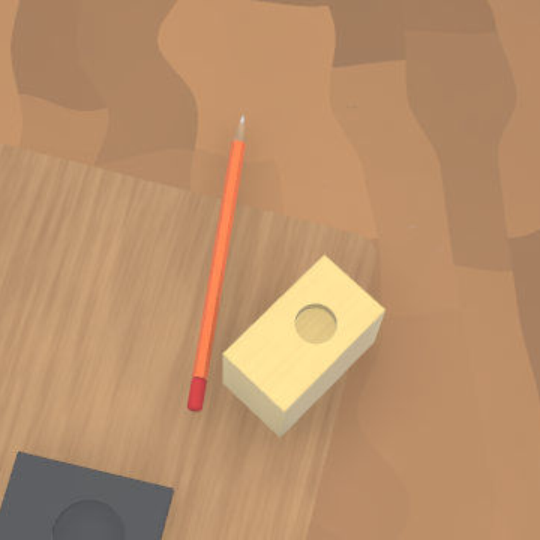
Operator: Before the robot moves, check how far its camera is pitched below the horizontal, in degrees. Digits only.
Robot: 70
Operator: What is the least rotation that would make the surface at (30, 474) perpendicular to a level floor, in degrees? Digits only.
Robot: 90
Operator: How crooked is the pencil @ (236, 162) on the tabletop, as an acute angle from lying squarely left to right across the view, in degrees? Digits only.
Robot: 82
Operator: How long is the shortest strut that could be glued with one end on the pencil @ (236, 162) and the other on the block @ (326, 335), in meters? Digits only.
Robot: 0.007
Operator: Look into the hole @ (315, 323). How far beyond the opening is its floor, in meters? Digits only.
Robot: 0.006
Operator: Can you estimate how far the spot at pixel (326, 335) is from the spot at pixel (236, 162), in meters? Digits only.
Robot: 0.111
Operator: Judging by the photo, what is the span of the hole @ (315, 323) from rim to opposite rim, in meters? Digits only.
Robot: 0.018
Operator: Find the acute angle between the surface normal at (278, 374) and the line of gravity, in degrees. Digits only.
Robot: 0
